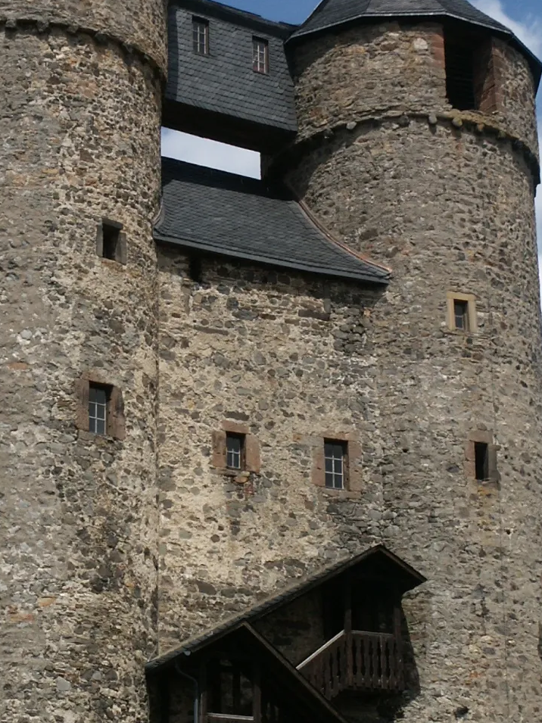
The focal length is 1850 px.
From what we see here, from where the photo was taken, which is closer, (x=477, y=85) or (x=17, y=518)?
(x=17, y=518)

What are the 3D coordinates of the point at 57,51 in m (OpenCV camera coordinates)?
(-3.16, -4.58, 27.35)

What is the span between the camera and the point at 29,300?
25764 millimetres

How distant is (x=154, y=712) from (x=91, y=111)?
28.9 ft

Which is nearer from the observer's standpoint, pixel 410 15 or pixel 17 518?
pixel 17 518

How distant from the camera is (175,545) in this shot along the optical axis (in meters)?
26.6

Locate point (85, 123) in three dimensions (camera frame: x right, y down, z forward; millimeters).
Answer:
(-2726, -3498, 27174)

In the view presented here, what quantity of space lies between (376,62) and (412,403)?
6038 mm

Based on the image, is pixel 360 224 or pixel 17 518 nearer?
pixel 17 518

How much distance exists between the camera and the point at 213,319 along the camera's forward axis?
2843cm

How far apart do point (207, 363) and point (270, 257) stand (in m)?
2.19

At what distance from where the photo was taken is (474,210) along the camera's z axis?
99.4 feet

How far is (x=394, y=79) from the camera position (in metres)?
30.9

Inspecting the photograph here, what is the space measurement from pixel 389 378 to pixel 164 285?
3.94 metres

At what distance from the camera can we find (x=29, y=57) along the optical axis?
27166mm

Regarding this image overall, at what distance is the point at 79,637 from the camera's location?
2423cm

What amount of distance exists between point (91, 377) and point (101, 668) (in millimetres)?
4120

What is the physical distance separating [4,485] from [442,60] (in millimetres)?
11331

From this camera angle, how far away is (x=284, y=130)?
1237 inches

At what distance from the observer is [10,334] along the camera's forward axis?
83.9 ft

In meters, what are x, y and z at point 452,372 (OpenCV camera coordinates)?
(2.84, 0.18, 29.17)
